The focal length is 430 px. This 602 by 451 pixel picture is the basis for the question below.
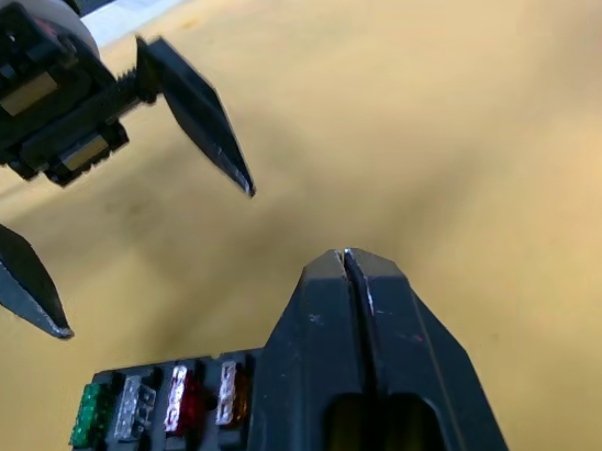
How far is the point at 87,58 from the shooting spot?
0.531 feet

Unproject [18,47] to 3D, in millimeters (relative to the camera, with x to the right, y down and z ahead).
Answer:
(-95, -60, 144)

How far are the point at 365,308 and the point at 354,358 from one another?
0.011 metres

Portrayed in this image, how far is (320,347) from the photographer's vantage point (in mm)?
62

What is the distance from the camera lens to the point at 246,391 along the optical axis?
5.63 inches

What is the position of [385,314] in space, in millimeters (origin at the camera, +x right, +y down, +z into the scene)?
(13, 14, 69)

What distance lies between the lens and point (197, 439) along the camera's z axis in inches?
5.50

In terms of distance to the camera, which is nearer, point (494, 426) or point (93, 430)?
point (494, 426)

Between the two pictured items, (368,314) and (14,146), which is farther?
(14,146)

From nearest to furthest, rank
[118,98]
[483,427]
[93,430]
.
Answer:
[483,427], [93,430], [118,98]

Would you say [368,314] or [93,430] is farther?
[93,430]

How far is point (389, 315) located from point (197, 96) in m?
0.118

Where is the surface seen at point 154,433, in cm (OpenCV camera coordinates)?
(-4.8, 6.9, 14.1)

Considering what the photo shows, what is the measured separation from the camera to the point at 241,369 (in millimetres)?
145

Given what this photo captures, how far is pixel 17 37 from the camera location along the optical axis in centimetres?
14.3

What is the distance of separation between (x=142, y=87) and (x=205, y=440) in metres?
0.139

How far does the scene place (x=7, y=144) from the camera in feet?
0.518

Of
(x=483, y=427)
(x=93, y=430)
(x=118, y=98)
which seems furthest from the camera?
(x=118, y=98)

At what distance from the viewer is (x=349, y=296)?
74mm

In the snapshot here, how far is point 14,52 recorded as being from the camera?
0.144 m
